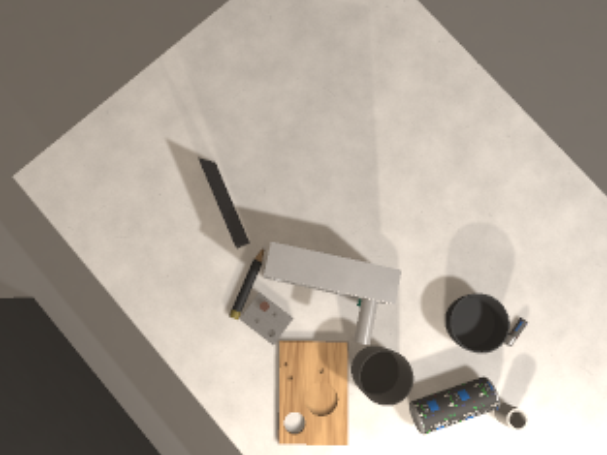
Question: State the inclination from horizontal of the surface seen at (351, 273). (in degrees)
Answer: 0 deg

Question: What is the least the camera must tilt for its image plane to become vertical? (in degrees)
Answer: 83 deg

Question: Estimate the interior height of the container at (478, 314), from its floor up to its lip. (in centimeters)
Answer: 4.6 cm

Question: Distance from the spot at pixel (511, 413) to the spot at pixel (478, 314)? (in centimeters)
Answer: 16.0 cm

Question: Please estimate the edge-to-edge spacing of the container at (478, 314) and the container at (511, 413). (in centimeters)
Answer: 9.3 cm

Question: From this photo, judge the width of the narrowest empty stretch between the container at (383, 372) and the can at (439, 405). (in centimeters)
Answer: 2.8 cm

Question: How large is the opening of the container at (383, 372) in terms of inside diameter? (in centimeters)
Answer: 7.8 cm

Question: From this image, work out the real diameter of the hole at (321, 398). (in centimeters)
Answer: 5.4 cm

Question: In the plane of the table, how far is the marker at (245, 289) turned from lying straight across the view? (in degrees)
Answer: 67 deg

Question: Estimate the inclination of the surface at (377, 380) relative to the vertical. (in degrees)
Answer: 89 deg

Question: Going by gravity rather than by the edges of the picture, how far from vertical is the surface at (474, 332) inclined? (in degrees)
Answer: 89 deg

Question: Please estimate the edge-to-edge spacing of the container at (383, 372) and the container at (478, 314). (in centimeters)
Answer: 8.9 cm

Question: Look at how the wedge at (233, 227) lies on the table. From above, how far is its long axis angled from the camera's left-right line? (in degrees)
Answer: 66 deg

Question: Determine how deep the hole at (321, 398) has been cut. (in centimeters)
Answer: 0.6 cm

